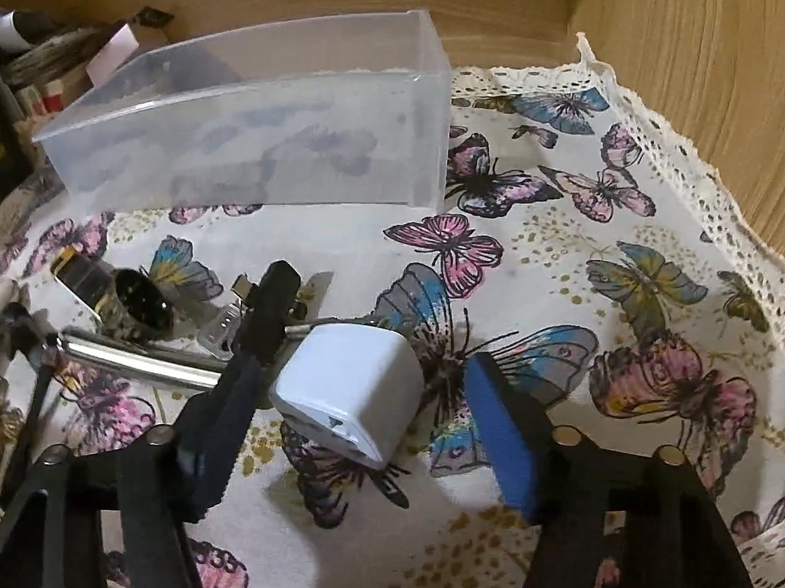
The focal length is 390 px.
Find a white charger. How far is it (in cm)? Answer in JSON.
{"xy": [348, 387], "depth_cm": 9.6}
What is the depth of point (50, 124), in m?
0.187
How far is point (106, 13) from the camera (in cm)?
30.8
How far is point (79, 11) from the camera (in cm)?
29.7
